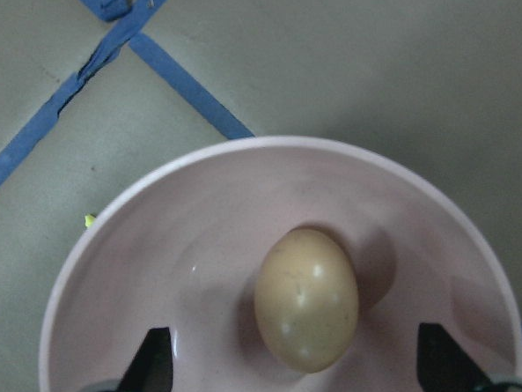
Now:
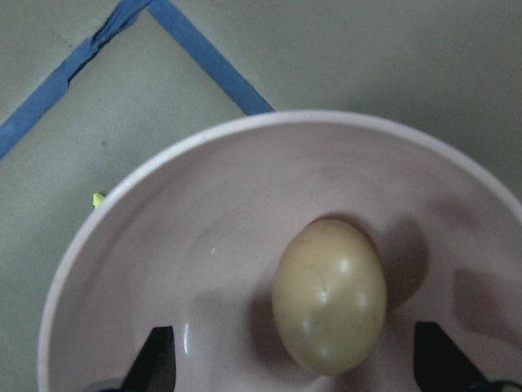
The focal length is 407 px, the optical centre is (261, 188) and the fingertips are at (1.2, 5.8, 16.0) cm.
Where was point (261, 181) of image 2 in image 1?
[240, 196]
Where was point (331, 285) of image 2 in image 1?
[306, 289]
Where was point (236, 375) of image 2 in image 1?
[226, 379]
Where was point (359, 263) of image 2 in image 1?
[331, 268]
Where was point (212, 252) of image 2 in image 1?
[198, 264]
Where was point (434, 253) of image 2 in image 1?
[401, 257]
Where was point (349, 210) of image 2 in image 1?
[322, 220]
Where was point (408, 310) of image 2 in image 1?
[380, 310]
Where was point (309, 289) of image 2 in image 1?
[287, 293]
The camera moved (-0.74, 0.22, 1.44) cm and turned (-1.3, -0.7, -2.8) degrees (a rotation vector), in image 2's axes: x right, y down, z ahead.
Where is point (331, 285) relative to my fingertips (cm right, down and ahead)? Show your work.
Same point in image 1: (306, 289)
Lens distortion: small
Without the rotation = (306, 289) rotated by (1.3, 0.7, 2.8) degrees = (306, 282)
Disparity in x = 306 - 331 = -25 px
Pixels from centre = 306 - 261 = 45 px
Depth = (focal length · move right - pixels from centre · move ahead) / disparity = (407 · (-0.74) - 45 · 1.44) / (-25) = (-301.18 - 64.8) / (-25) = -365.98 / (-25) = 14.6 cm
Right of the camera = (x - centre x) · depth / focal length = (331 - 261) · 14.6 / 407 = 2.5 cm
Down from the camera = (y - centre y) · depth / focal length = (285 - 188) · 14.6 / 407 = 3.5 cm
Offset = (right, down, depth) - fingertips = (2.5, 3.5, 14.6) - (1.2, 5.8, 16.0) = (1.3, -2.3, -1.4) cm
Between the fingers? no
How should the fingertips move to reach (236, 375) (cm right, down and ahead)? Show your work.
Same point in image 1: (226, 379)
Lens distortion: small
Without the rotation = (226, 379) rotated by (1.3, 0.7, 2.8) degrees = (222, 366)
Disparity in x = 222 - 236 = -14 px
Pixels from centre = 222 - 261 = -39 px
Depth = (focal length · move right - pixels from centre · move ahead) / disparity = (407 · (-0.74) - (-39) · 1.44) / (-14) = (-301.18 - (-56.16)) / (-14) = -245.02 / (-14) = 17.5 cm
Right of the camera = (x - centre x) · depth / focal length = (236 - 261) · 17.5 / 407 = -1.1 cm
Down from the camera = (y - centre y) · depth / focal length = (375 - 188) · 17.5 / 407 = 8.0 cm
Offset = (right, down, depth) - fingertips = (-1.1, 8.0, 17.5) - (1.2, 5.8, 16.0) = (-2.3, 2.2, 1.5) cm
Between the fingers? no
